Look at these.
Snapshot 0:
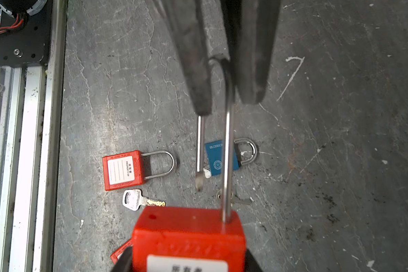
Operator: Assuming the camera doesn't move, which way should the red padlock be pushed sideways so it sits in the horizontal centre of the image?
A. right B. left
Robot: A
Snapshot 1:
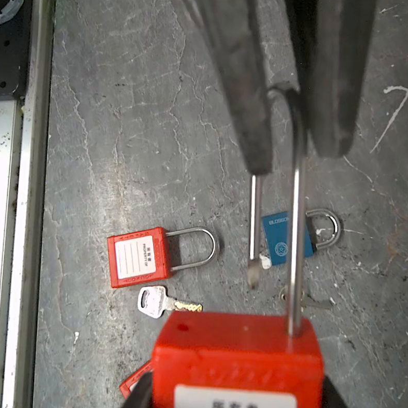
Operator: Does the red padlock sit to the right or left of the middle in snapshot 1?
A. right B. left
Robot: B
